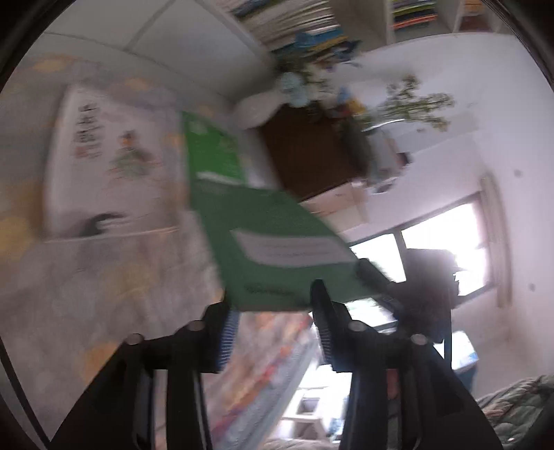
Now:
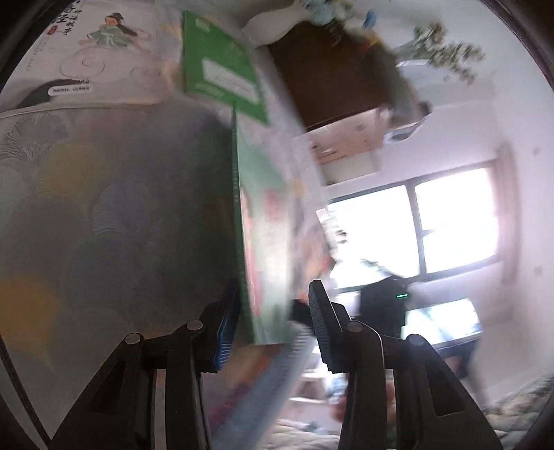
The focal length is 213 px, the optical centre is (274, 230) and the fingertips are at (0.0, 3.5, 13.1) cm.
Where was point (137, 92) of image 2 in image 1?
[159, 222]
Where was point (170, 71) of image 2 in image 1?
[179, 194]
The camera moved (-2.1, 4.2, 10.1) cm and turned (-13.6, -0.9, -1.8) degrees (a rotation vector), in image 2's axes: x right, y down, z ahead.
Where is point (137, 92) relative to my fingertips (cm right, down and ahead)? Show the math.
Same point in image 1: (159, 222)
Lens distortion: too large to triangulate
Depth ≈ 12.0 cm
Right of the camera ≈ -11.2 cm
Down from the camera ≈ -11.3 cm
From the fingertips = (right, down, depth) − fingertips = (-11.2, -11.3, 12.0) − (0.0, 3.5, 13.1) = (-11.2, -14.8, -1.1) cm
Between the fingers? no
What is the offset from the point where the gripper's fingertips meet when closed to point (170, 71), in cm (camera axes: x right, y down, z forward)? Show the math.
Same point in image 1: (179, 194)
Lens distortion: too large to triangulate
Depth ≈ 15.2 cm
Right of the camera ≈ -10.5 cm
Down from the camera ≈ -16.2 cm
From the fingertips = (right, down, depth) − fingertips = (-10.5, -16.2, 15.2) − (0.0, 3.5, 13.1) = (-10.5, -19.7, 2.1) cm
Between the fingers? no
